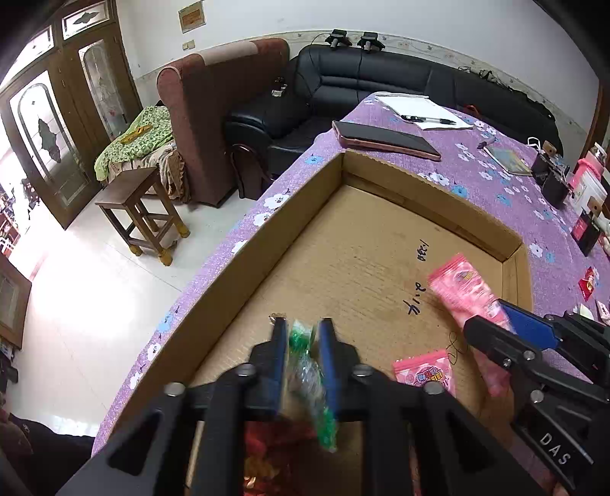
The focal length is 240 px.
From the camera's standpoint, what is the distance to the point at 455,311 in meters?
0.121

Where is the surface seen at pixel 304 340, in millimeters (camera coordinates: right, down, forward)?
(2, 43, 124)

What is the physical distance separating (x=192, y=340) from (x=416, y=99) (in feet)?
2.147

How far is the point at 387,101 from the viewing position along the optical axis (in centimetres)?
40.9

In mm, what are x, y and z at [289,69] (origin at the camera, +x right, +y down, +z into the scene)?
(-80, -1262, 1139)

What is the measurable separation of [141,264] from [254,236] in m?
1.396

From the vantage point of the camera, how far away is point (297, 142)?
3.310 feet

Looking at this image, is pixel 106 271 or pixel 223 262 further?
pixel 106 271

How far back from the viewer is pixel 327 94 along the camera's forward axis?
111.5cm

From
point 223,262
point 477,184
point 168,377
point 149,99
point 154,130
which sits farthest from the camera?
point 149,99

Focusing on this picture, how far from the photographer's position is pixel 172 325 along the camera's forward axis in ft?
0.516

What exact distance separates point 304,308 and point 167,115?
7.486 ft

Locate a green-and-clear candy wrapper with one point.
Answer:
(311, 381)

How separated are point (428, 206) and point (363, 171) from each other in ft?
0.233

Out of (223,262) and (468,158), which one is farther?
(468,158)

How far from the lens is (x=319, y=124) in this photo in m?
1.139

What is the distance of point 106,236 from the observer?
1365 millimetres

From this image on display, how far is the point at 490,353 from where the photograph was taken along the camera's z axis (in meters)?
0.086
